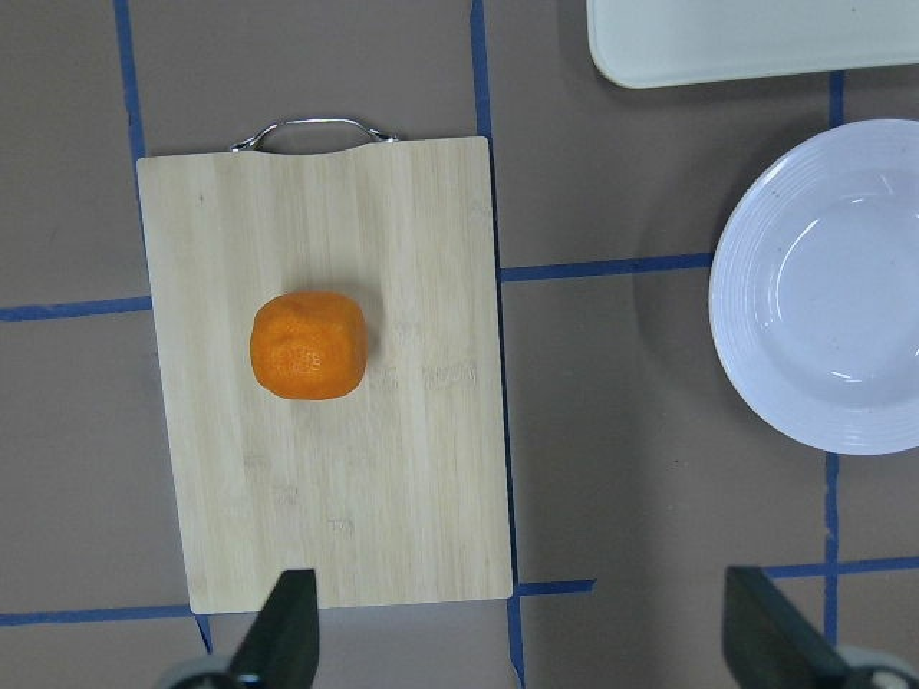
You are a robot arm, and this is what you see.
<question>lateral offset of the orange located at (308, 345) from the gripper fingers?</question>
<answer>10.8 centimeters to the left.</answer>
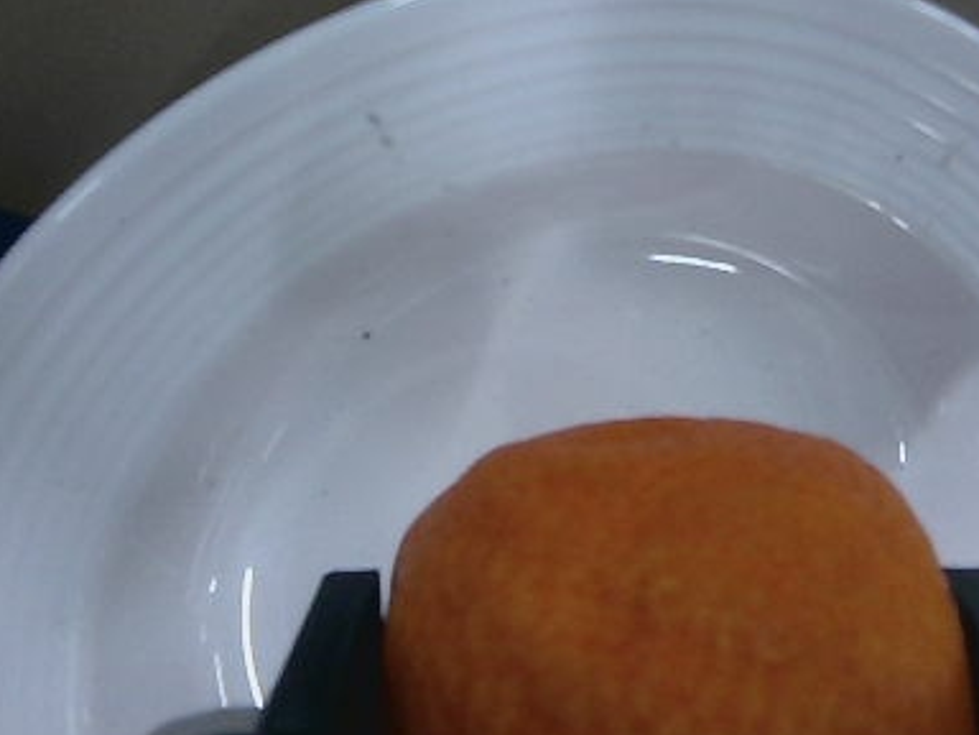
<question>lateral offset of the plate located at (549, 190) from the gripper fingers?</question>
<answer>1.4 centimeters to the left.</answer>
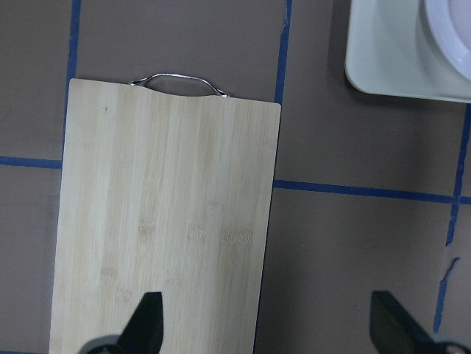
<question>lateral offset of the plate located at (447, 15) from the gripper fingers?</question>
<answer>24.1 centimeters to the right.</answer>
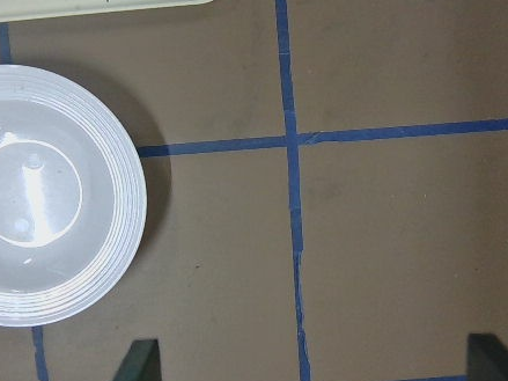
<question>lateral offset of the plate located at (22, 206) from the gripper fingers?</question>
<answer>23.5 centimeters to the left.</answer>
